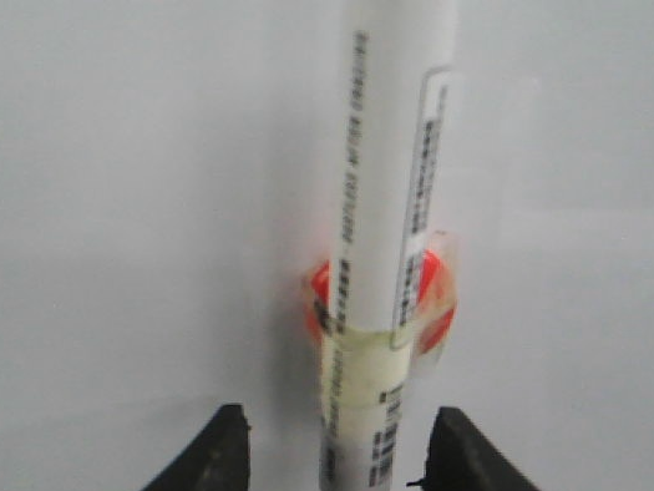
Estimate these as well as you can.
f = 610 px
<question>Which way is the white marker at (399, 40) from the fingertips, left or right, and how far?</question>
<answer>8 mm to the right</answer>
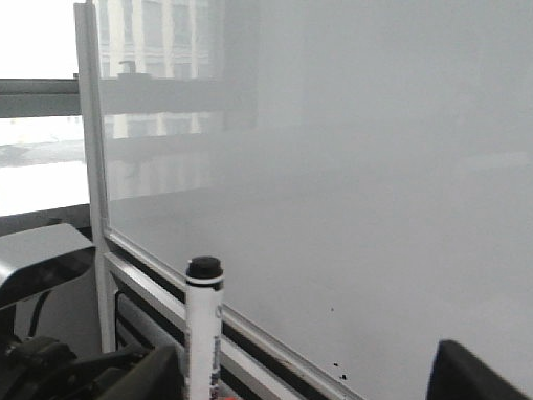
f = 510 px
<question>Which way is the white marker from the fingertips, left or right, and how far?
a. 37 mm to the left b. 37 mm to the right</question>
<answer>a.</answer>
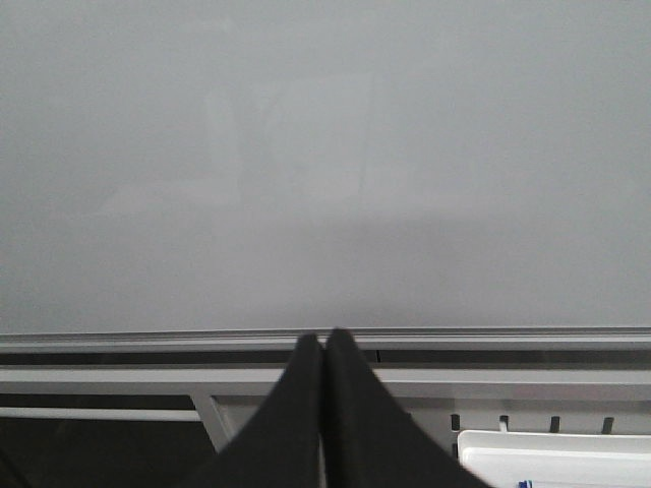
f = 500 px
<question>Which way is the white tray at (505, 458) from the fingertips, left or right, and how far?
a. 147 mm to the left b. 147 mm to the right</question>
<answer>b.</answer>
